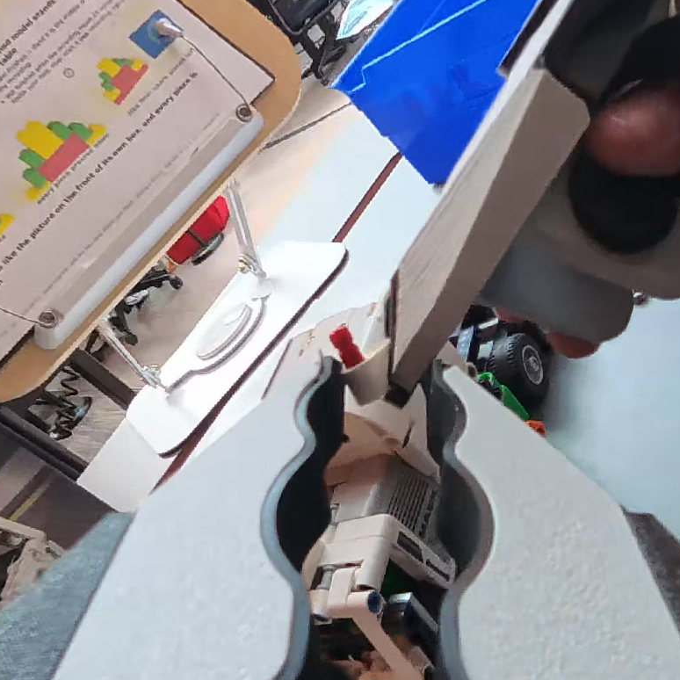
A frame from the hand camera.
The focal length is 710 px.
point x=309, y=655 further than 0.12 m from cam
No
